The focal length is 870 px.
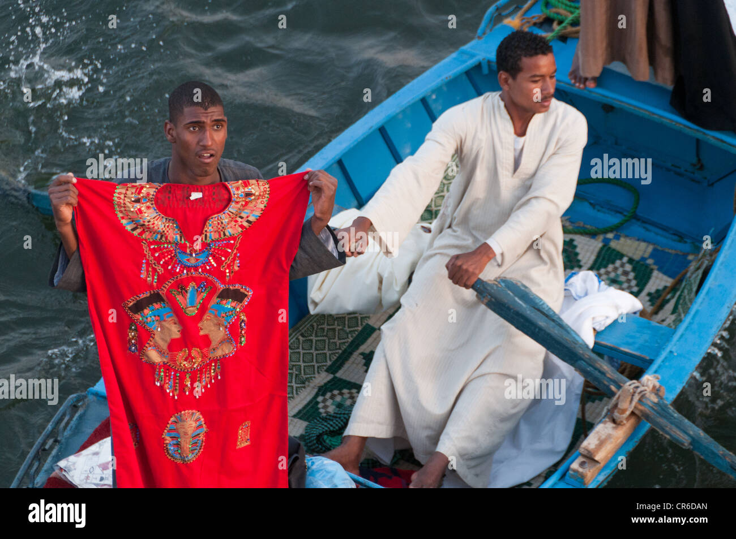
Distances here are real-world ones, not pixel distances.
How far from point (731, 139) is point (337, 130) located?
14.1 feet

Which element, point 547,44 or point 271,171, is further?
point 271,171

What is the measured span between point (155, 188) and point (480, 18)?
24.8 ft

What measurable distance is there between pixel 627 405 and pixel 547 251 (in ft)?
3.38

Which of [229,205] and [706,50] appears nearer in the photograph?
[229,205]

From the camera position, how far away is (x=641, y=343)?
4203 millimetres

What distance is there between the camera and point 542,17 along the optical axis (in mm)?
6242

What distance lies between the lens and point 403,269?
4.91 m

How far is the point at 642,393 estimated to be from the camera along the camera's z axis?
3697mm

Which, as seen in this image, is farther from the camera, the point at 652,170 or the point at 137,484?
the point at 652,170

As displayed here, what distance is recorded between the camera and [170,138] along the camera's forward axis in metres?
3.30

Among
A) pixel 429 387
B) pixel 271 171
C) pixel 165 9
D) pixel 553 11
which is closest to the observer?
pixel 429 387

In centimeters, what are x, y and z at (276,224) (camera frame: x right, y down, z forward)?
(-35, -17, 333)

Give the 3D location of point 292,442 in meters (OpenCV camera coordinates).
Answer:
(-0.31, 0.70, 3.56)

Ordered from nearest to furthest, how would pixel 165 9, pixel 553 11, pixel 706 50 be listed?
pixel 706 50 → pixel 553 11 → pixel 165 9

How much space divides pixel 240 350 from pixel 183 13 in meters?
7.56

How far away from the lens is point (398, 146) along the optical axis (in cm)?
575

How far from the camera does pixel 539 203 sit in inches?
167

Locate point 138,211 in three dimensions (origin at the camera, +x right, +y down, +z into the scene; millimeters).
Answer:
(-843, -213, 3211)

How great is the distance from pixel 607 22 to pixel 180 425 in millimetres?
3850

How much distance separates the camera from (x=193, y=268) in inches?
128

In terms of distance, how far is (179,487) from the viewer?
336cm

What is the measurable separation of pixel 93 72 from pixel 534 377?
637cm
